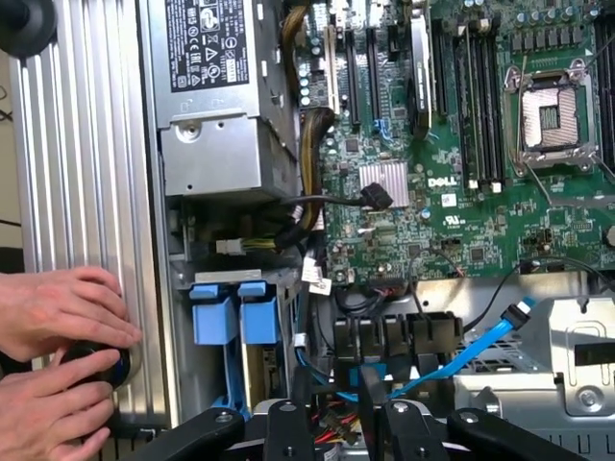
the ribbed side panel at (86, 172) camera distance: 436 mm.
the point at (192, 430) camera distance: 88 mm.
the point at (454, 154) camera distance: 364 mm.
